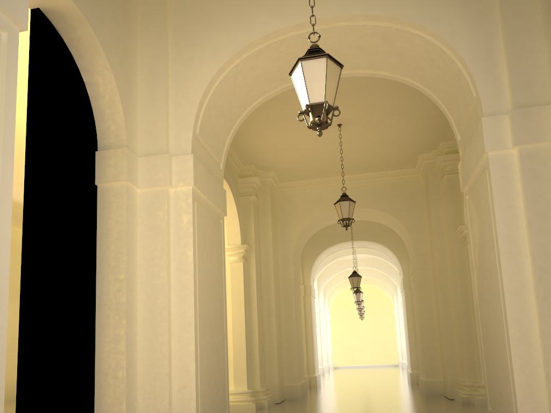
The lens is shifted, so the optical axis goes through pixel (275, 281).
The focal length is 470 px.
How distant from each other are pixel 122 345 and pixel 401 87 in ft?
24.7

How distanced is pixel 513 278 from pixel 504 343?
2.45 feet

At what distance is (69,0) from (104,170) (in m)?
1.81

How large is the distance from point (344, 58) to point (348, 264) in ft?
69.5

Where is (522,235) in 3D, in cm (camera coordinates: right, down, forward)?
(275, -52, 524)

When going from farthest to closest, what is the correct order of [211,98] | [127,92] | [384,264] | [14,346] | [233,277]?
[384,264] → [14,346] → [233,277] → [211,98] → [127,92]

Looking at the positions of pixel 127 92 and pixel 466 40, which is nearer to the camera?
pixel 466 40

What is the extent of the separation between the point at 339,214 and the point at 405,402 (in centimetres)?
511

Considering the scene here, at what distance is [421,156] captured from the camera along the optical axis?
1292 cm

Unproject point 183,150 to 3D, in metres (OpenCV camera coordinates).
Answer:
(-1.20, -1.72, 6.18)

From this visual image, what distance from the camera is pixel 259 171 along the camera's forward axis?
13.5 metres

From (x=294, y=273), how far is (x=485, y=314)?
340 inches

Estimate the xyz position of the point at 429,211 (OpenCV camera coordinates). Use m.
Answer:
(4.35, -2.00, 13.35)

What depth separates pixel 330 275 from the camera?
27827 millimetres

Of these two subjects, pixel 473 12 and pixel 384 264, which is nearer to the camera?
pixel 473 12

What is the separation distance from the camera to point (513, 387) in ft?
16.7

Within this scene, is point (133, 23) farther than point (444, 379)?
No

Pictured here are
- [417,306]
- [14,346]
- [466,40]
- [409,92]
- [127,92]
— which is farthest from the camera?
[14,346]

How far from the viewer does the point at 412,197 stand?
551 inches

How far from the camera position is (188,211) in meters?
6.05

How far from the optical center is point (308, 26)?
20.3 feet

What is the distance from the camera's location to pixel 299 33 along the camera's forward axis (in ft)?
20.7

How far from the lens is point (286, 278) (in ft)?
47.1
